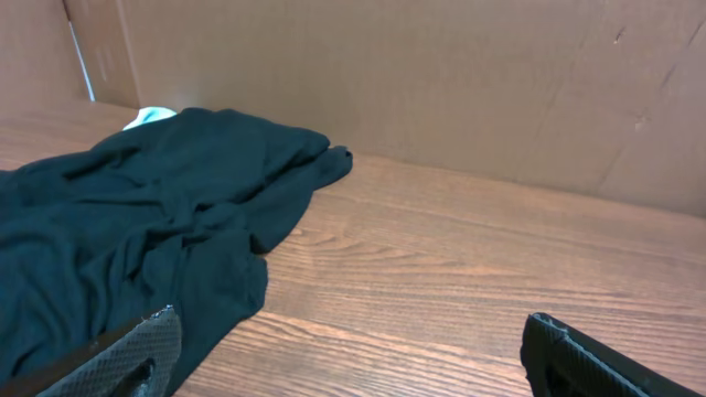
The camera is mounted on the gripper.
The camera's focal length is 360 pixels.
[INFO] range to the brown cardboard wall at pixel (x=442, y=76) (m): 0.529
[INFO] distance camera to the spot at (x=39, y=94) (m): 0.551
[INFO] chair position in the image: Chair not visible.
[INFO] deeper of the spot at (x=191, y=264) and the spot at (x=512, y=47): spot at (x=512, y=47)
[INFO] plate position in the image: Not found.
